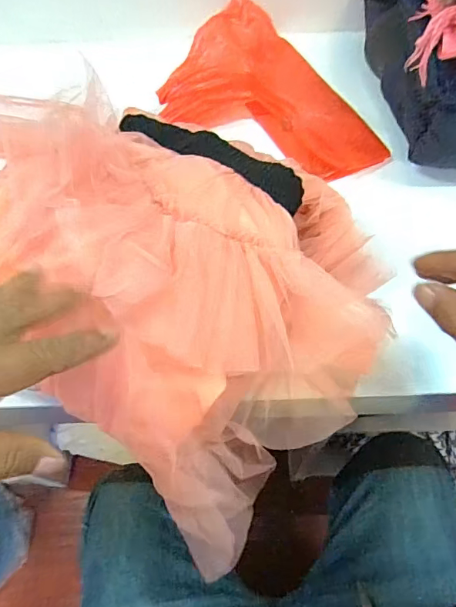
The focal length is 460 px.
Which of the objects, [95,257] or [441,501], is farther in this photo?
[441,501]

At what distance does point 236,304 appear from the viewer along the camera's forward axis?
0.312m

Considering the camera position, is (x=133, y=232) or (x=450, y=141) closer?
(x=133, y=232)

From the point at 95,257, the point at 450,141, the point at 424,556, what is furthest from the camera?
the point at 424,556

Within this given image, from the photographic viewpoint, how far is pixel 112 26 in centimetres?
67.3

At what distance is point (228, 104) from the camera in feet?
1.714

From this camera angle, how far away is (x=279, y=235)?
333 mm

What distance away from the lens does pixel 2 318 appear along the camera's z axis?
0.251 meters

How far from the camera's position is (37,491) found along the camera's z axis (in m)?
1.045

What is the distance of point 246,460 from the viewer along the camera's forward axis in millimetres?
380

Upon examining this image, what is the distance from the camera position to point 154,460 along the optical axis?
324 millimetres

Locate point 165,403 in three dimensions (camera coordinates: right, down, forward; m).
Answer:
(-0.043, 0.069, 0.313)

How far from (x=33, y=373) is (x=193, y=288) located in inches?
4.59

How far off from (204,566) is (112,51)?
69.7 centimetres

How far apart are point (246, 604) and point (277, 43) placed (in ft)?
2.157

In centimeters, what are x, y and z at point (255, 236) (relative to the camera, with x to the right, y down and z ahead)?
(2.0, -4.8, 32.7)

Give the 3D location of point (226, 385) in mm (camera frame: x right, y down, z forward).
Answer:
(-1, 57, 318)

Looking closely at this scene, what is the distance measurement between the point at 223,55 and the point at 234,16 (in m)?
0.071

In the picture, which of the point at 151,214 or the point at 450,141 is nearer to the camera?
the point at 151,214

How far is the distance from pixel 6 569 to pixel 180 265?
93.8 centimetres

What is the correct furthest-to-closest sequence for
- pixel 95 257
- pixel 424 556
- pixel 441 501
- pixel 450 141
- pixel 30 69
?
1. pixel 30 69
2. pixel 441 501
3. pixel 424 556
4. pixel 450 141
5. pixel 95 257

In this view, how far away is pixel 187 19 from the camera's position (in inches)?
26.01

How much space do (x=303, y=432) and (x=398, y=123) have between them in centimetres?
35.7
